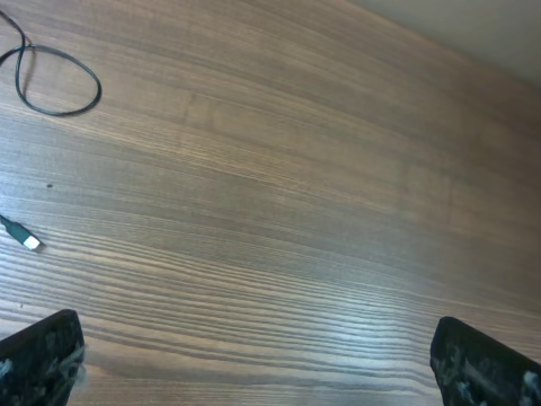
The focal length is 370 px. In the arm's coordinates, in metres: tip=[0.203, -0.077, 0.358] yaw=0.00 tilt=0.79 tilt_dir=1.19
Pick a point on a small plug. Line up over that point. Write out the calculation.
Small plug: pixel (17, 230)
Going straight down, the gripper lands at: (151, 306)
Gap right in the image ≈ -0.150 m
Gap up in the image ≈ 0.079 m
Image right, in the arm's axes = (cos(yaw), sin(yaw)) = (cos(0.00), sin(0.00)) = (1.000, 0.000)
Image up, in the arm's axes = (-sin(yaw), cos(yaw)) = (0.000, 1.000)
Move = gap right * image right + gap up * image up = -0.150 * (1.000, 0.000) + 0.079 * (0.000, 1.000) = (-0.150, 0.079) m
Goal = tip + move = (0.203, -0.077) + (-0.150, 0.079) = (0.053, 0.002) m
Distance to move = sqrt((-0.150)^2 + 0.079^2) = 0.170 m
Lined up before the move (within 0.02 m)? 0.170 >= 0.02, so no
